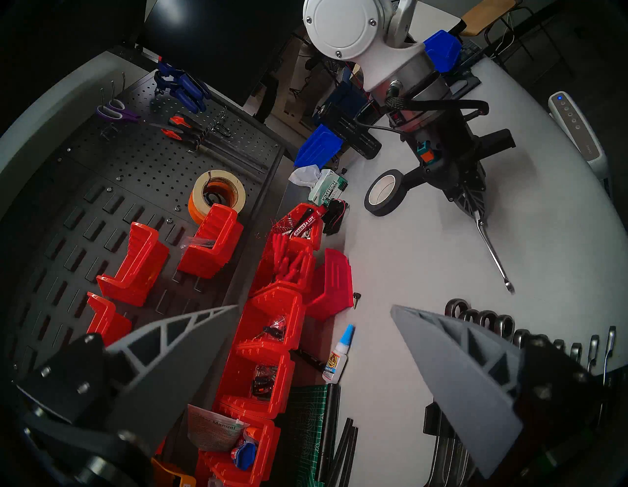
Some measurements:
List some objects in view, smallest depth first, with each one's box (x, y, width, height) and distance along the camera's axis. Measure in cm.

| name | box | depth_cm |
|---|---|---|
| red plastic bin | [87, 292, 44, 55] | 28.3 |
| red plastic bin | [199, 404, 81, 83] | 30.4 |
| red plastic bin | [97, 222, 72, 85] | 33.5 |
| green cutting mat | [267, 385, 60, 102] | 38.8 |
| white glue bottle | [322, 324, 32, 60] | 40.3 |
| red plastic bin | [214, 341, 81, 78] | 44.4 |
| red plastic bin | [304, 248, 49, 74] | 45.7 |
| purple scissors | [96, 72, 45, 51] | 46.1 |
| red plastic bin | [177, 204, 66, 75] | 47.5 |
| black tape roll | [364, 169, 43, 47] | 51.0 |
| red plastic bin | [274, 203, 50, 48] | 51.4 |
| red plastic bin | [233, 285, 72, 65] | 53.0 |
| black computer monitor | [138, 0, 165, 106] | 53.5 |
| beige masking tape roll | [192, 170, 54, 47] | 56.1 |
| red plastic bin | [249, 234, 66, 62] | 56.3 |
| blue clamp | [154, 61, 57, 53] | 61.0 |
| blue plastic bin | [294, 124, 48, 45] | 73.8 |

